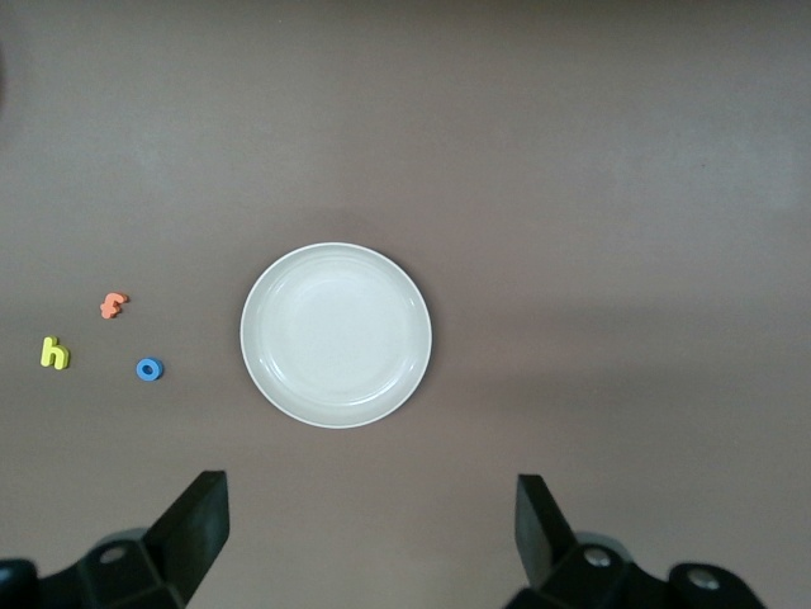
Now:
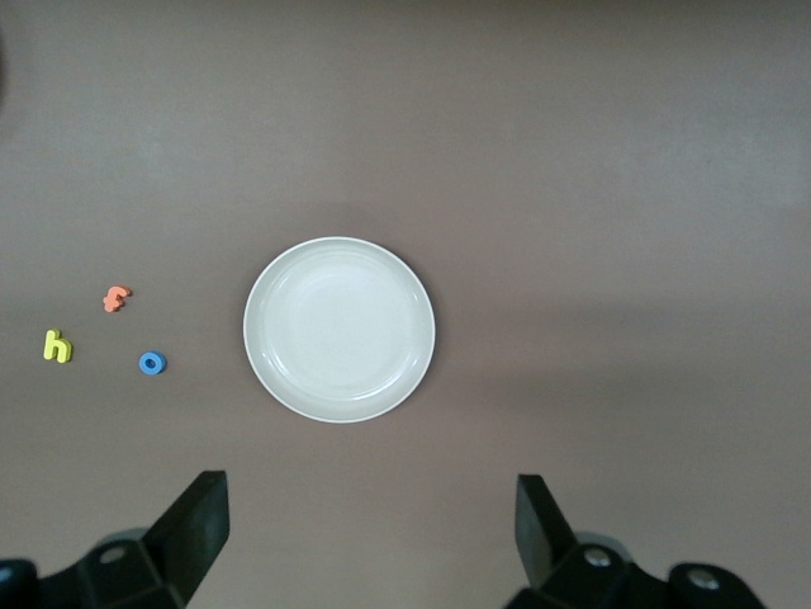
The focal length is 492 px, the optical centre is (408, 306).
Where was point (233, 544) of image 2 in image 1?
[232, 547]
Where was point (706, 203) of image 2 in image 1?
[701, 207]
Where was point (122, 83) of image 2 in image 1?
[119, 90]
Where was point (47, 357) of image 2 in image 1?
[44, 364]
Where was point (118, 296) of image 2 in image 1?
[115, 302]
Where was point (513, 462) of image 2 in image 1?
[513, 464]
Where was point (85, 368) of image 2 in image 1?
[82, 375]
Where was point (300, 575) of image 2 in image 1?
[299, 581]
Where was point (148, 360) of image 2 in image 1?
[146, 367]
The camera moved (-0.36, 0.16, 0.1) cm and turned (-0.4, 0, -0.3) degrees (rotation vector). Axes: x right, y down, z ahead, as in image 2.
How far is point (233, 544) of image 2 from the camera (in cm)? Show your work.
In image 1: (232, 547)
Lens distortion: small
With the camera's turn undone = (232, 547) rotated by (0.4, 0, 0.3) degrees = (231, 542)
Parallax in x = 231 - 233 = -2 px, too small to triangulate
Depth ≈ 58.1 cm
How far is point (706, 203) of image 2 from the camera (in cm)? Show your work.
In image 1: (701, 207)
Lens distortion: small
With the camera's turn undone = (701, 207) rotated by (0.4, 0, 0.3) degrees = (702, 205)
Parallax in x = 702 - 706 = -4 px, too small to triangulate
Depth ≈ 51.2 cm
